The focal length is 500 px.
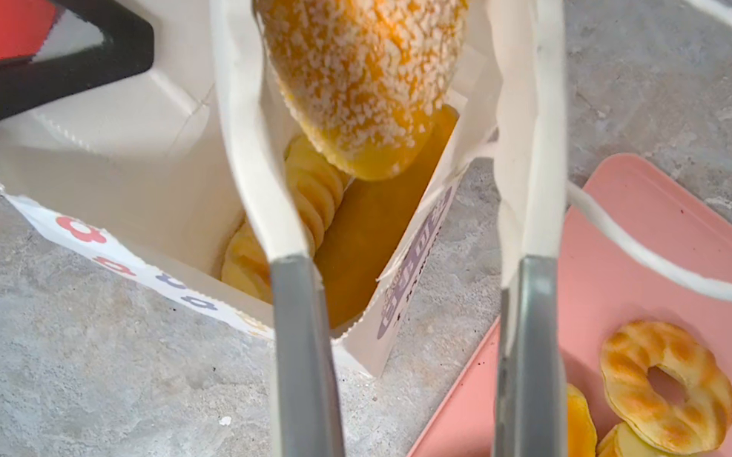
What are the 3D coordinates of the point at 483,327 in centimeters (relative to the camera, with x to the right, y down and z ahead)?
(10.0, 8.0, 40.8)

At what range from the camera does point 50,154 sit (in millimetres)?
202

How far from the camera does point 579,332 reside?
1.314ft

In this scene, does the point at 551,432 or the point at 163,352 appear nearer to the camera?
the point at 551,432

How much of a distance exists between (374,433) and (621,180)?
0.300 m

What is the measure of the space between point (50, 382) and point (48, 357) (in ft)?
0.061

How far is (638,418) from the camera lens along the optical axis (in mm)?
328

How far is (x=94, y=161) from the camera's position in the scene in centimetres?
21.4

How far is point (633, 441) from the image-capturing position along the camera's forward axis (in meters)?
0.327

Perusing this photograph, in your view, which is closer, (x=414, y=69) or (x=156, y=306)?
(x=414, y=69)

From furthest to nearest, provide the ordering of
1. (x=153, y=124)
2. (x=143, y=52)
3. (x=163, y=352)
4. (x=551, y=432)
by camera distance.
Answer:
(x=163, y=352) > (x=153, y=124) > (x=143, y=52) > (x=551, y=432)

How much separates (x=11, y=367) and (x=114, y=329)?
0.079 meters

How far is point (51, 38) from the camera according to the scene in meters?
0.189

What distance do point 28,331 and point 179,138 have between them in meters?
0.289

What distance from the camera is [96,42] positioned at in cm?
19.2

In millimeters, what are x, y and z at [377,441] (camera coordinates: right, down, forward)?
(10, 160, 386)

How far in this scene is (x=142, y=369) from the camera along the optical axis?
1.350 ft
